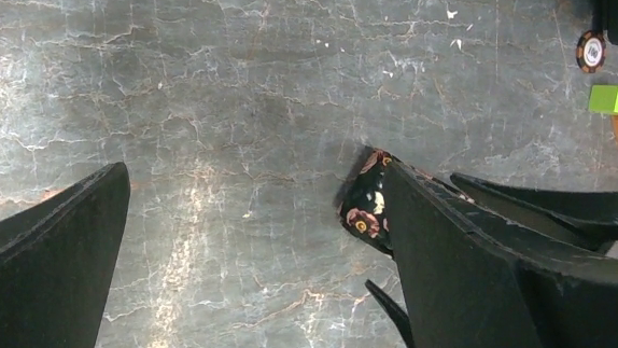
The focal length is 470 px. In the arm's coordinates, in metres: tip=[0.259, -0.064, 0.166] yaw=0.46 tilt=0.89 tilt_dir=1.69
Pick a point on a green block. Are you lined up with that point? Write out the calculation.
Green block: at (611, 97)
Spot straight below the gripper: (163, 130)
Gap right in the picture: about 0.412 m
Gap up in the picture: about 0.014 m
Picture right, in the arm's axes = (cos(yaw), sin(yaw)) = (cos(0.46), sin(0.46)) = (0.896, 0.444)
Picture up, in the arm's axes = (-sin(yaw), cos(yaw)) = (-0.444, 0.896)
Move = gap right * picture right + gap up * picture up = 0.412 * (0.896, 0.444) + 0.014 * (-0.444, 0.896) = (0.363, 0.195) m
Target = tip + move = (0.259, -0.064) + (0.363, 0.195) = (0.622, 0.131) m
Distance to move = sqrt(0.363^2 + 0.195^2) = 0.412 m
Lined up (within 0.02 m)? 0.412 >= 0.02, so no
